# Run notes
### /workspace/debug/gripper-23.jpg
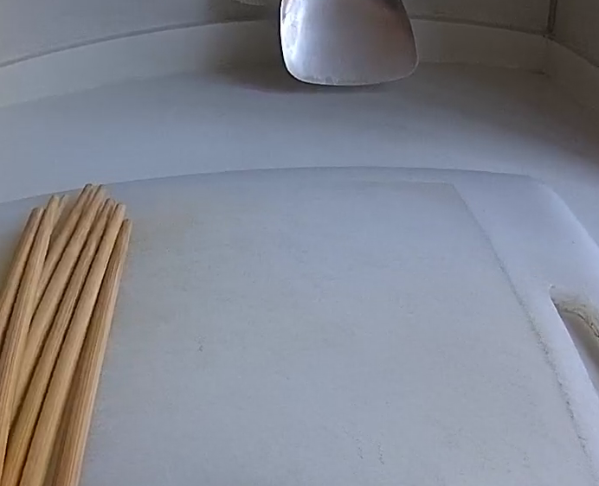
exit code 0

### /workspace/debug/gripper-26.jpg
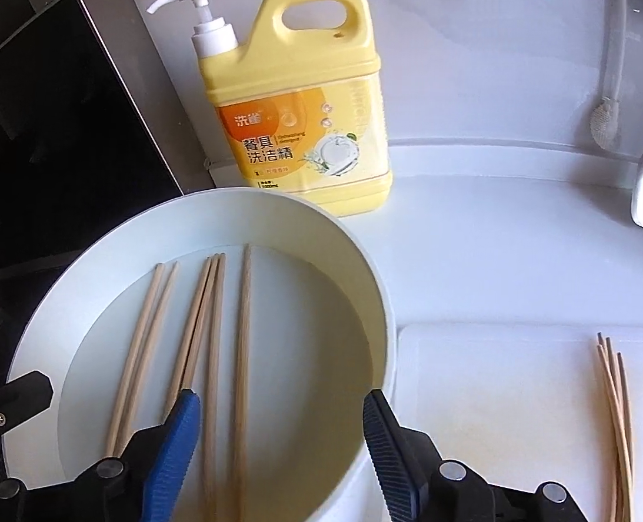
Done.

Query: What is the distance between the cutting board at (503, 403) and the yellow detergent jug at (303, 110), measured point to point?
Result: 25.0 centimetres
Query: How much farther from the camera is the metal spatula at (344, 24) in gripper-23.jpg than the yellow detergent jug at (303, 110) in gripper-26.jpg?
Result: 8.5 centimetres
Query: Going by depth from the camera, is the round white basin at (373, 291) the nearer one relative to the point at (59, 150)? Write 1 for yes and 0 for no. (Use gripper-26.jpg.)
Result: 1
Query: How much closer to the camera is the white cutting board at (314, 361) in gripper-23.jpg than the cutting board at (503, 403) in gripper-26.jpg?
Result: 3.8 centimetres
